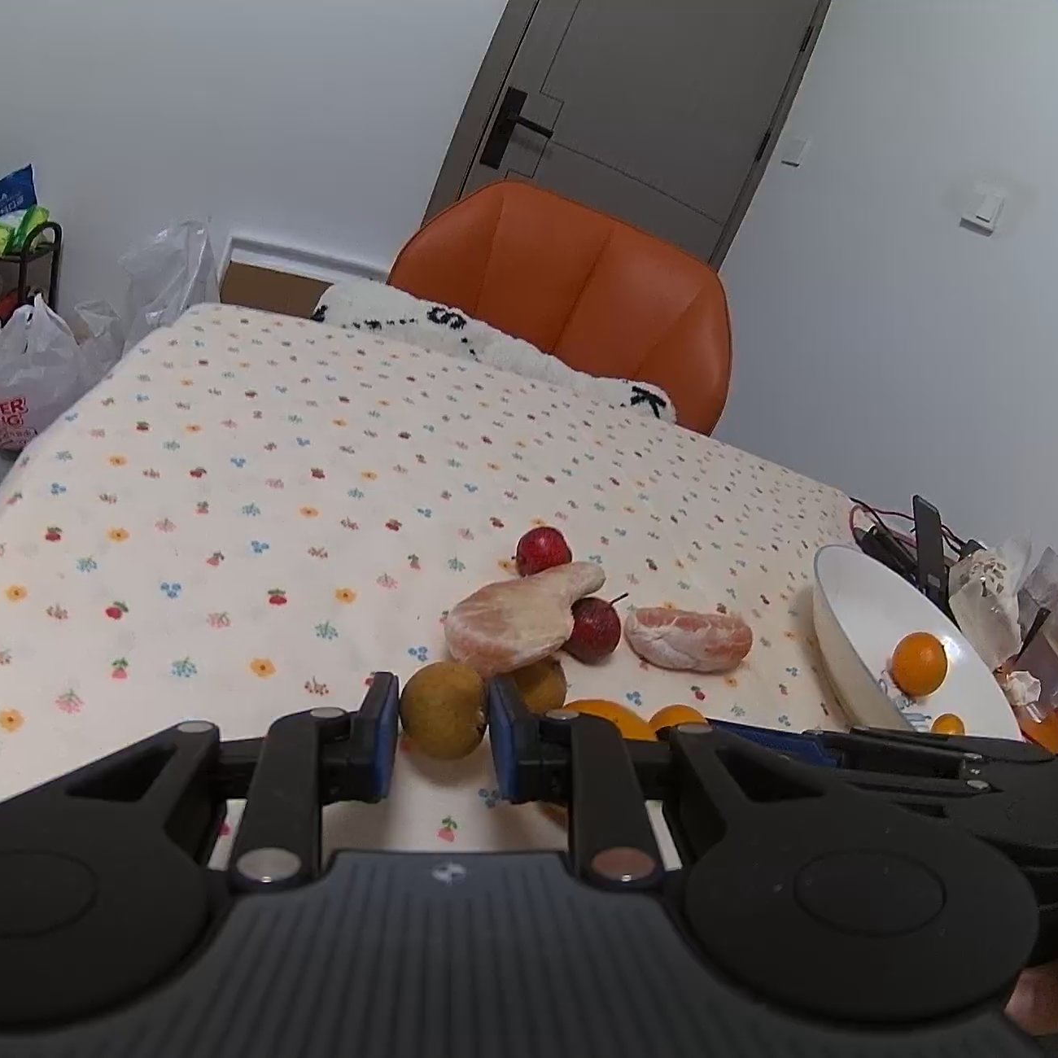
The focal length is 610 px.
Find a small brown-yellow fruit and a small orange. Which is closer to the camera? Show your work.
Small brown-yellow fruit: at (442, 703), depth ≈ 14.9 cm
Small orange: at (921, 655), depth ≈ 28.1 cm
Comparison: 14.9 < 28.1
Answer: small brown-yellow fruit
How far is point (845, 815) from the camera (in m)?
0.059
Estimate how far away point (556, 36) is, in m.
1.137
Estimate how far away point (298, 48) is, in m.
1.103
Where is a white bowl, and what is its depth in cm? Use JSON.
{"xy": [867, 608], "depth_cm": 34.0}
